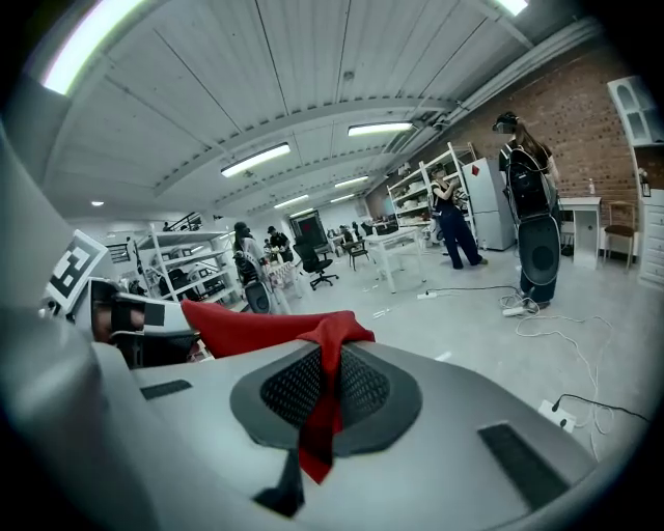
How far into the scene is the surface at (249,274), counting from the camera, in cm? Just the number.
176.8
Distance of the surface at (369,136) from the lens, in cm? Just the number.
275.0
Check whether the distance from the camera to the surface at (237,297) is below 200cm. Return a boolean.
False
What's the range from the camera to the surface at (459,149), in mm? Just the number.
1910
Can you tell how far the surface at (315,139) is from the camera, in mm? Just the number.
2444
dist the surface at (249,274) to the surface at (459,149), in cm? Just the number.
384.3
